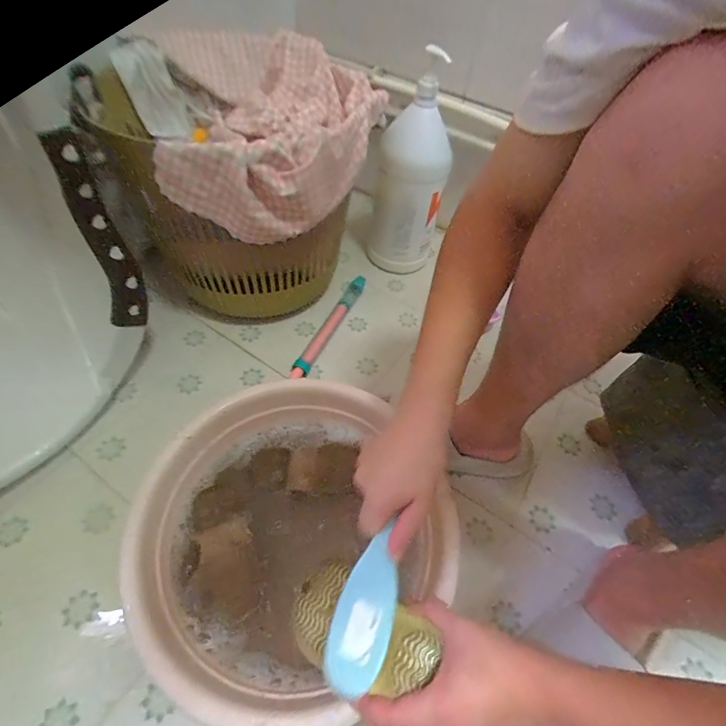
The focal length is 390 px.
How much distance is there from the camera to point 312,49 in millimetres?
634

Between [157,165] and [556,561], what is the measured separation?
29.20 inches

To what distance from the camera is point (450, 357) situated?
0.37 m

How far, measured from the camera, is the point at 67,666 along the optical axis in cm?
44.1

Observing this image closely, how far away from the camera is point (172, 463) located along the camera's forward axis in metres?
0.45

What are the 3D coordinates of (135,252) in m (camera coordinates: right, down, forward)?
(-0.346, -0.168, 0.587)

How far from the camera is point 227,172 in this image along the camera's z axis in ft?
1.55

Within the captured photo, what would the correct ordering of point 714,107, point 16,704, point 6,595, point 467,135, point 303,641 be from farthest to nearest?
1. point 467,135
2. point 6,595
3. point 16,704
4. point 303,641
5. point 714,107

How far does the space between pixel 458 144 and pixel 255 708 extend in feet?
3.07

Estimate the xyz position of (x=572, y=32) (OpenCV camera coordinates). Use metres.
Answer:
(0.134, -0.212, 0.248)

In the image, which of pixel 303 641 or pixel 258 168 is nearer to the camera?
pixel 303 641

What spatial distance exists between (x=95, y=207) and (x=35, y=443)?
348 millimetres

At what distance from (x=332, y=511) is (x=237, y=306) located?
0.40 meters

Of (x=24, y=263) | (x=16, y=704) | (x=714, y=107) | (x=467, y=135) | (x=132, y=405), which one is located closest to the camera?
(x=714, y=107)

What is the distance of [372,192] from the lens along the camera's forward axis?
33.33 inches

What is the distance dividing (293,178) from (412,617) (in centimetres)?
50.4

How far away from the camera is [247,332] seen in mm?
744

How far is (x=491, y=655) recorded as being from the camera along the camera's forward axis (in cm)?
31.5

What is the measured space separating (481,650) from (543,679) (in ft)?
0.15

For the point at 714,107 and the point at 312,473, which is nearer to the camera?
the point at 714,107

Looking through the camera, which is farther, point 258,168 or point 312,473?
point 312,473

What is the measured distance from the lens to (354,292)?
81.0 centimetres

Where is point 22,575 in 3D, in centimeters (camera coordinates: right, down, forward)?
(-43.1, 26.9, 48.8)
